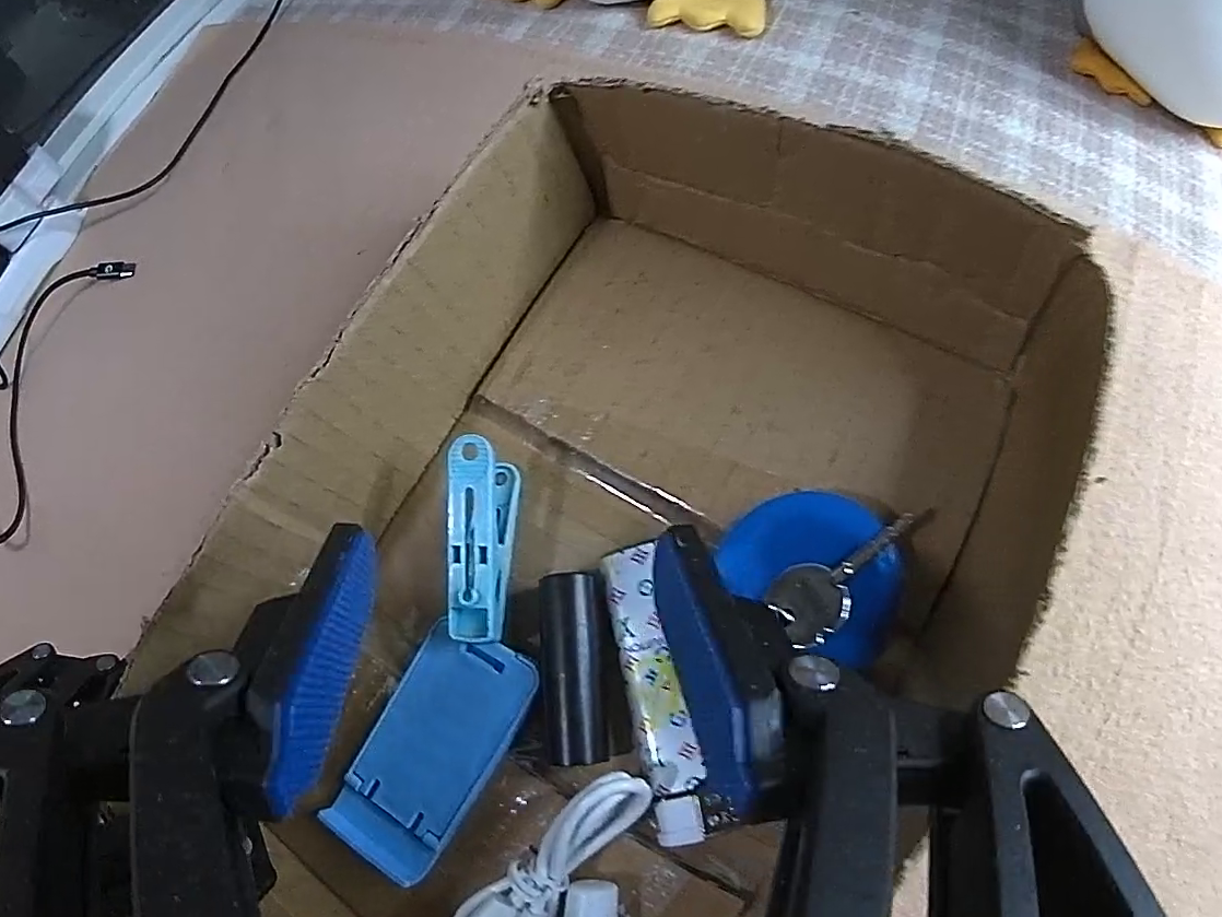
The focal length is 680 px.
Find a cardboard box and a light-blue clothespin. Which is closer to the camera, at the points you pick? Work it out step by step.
Cardboard box: at (1056, 374), depth: about 12.2 cm
Light-blue clothespin: at (479, 551), depth: about 17.3 cm
Depths: 12.2 < 17.3
Answer: cardboard box
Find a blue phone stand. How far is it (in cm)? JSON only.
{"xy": [438, 745], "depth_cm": 16.4}
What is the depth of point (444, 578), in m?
0.196
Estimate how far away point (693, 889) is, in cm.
13.0
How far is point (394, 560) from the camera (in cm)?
20.4
